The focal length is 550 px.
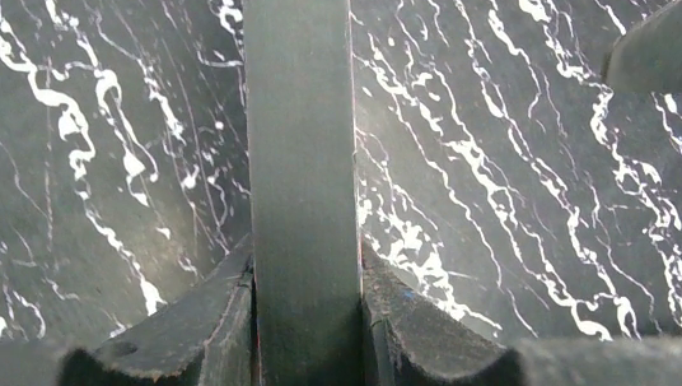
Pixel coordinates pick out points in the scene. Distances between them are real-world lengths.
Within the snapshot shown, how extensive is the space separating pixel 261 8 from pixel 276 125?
0.022 meters

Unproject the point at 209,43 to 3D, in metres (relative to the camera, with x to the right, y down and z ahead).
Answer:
(-0.118, -0.134, 0.485)

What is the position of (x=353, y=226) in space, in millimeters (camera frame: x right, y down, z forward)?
(2, 6, 102)

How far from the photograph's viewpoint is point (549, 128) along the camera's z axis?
1.882ft

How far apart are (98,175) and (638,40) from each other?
402 mm

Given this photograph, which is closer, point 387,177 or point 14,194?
point 14,194

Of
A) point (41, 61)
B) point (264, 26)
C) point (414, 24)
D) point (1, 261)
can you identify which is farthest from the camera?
point (414, 24)

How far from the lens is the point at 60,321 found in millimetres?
415

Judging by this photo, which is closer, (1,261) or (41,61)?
(1,261)

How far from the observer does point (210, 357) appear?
0.070m

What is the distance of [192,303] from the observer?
9.4cm

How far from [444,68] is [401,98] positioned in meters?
0.060

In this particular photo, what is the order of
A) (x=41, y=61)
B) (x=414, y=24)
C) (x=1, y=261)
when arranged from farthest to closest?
(x=414, y=24), (x=41, y=61), (x=1, y=261)

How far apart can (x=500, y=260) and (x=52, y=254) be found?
0.395m

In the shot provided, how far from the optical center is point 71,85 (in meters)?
0.445

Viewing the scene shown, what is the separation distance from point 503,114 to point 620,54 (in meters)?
0.419

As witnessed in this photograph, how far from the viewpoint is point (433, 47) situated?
55.0cm

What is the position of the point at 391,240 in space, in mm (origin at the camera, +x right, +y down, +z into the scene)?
(45, 42, 504)

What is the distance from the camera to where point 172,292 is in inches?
17.43

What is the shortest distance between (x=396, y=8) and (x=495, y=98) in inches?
5.32

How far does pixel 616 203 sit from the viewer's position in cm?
58.3

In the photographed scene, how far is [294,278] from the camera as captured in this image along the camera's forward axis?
10.2cm
